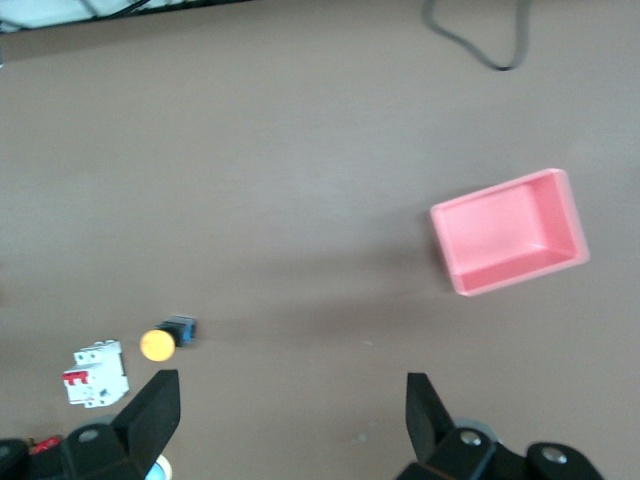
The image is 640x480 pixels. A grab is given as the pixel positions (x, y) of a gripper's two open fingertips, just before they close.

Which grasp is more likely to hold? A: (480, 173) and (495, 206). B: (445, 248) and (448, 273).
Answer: A

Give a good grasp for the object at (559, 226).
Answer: [[506, 261], [514, 284]]

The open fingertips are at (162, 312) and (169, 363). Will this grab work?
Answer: Yes

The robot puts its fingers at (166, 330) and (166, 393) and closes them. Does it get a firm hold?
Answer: No

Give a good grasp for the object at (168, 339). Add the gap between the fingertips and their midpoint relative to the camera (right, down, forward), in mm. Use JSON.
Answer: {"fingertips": [[156, 318], [182, 357]], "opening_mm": 58, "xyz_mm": [-192, 121, 482]}

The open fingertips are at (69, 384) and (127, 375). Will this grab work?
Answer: Yes

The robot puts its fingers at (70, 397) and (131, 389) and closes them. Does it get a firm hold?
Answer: Yes

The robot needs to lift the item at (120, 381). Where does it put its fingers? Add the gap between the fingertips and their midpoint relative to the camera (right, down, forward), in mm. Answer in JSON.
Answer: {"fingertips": [[66, 360], [127, 370]], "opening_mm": 86, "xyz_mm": [-304, 166, 517]}

